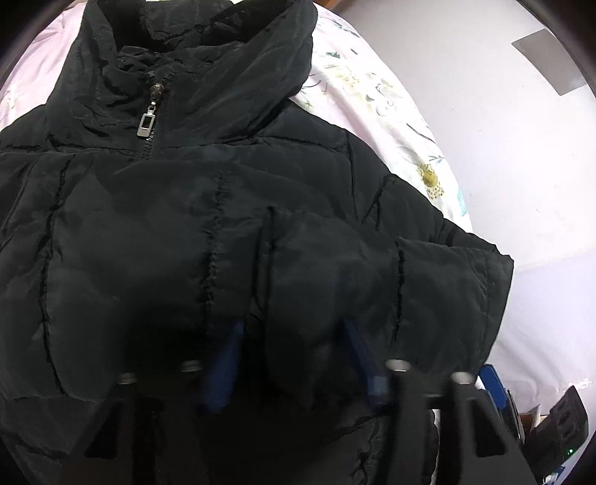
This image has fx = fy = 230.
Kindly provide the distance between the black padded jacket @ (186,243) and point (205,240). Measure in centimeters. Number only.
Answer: 1.0
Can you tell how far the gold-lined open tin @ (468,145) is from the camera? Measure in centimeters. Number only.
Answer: Not in this picture
